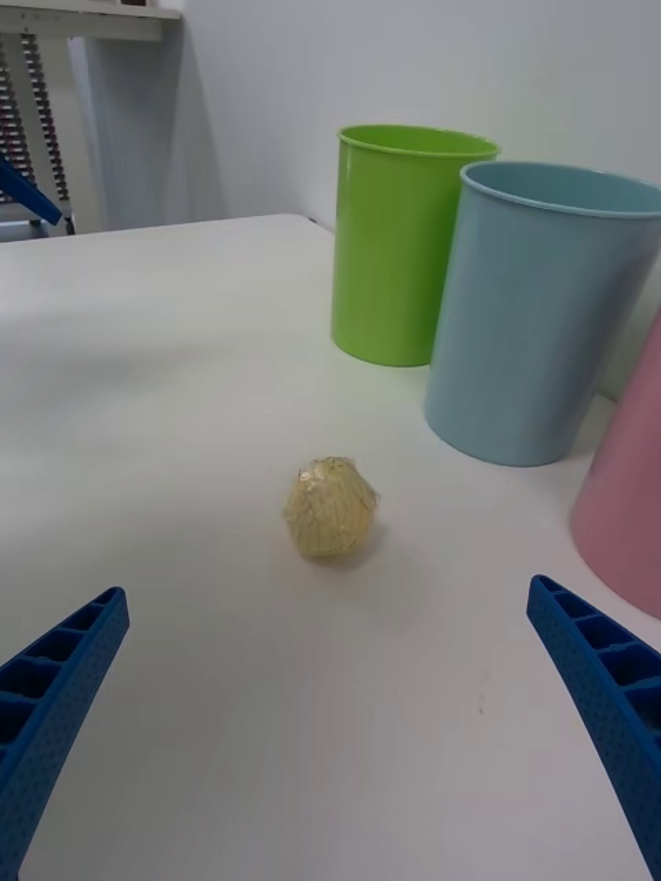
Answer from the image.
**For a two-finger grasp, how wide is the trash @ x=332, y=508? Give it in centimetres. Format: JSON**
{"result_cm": 6.3}

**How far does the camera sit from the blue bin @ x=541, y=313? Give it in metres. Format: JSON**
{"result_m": 0.384}

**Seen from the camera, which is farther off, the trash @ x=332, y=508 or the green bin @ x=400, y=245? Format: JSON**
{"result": "green bin"}

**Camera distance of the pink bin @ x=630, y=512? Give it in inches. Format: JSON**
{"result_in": 13.7}

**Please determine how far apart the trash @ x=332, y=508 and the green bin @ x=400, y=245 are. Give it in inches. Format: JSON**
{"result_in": 12.0}

